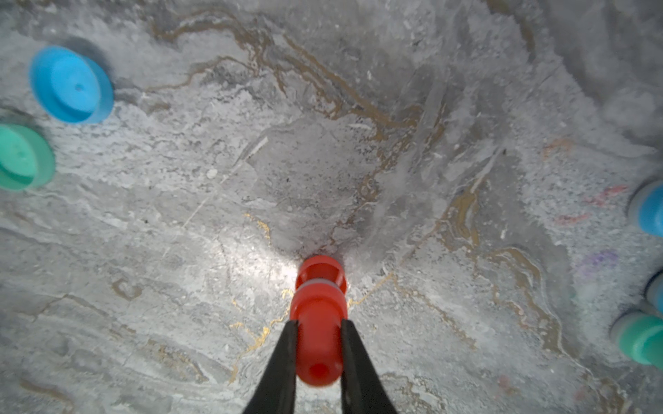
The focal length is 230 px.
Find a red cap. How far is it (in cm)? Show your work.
Pixel: (321, 269)
Opposite edges: (298, 272), (345, 275)
Size in the image = √((345 - 298)² + (275 - 272)²) = 47 px
Real size ≈ 2.3 cm
Depth = focal length · real size / size in the image = 230 · 2.3 / 47 = 11.3 cm
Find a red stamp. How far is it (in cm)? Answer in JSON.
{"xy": [317, 353], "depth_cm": 7.8}
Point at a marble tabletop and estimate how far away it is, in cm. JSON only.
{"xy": [448, 150], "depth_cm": 11.0}
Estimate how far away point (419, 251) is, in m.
0.123
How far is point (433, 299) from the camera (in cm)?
13.1
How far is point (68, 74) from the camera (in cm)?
9.5
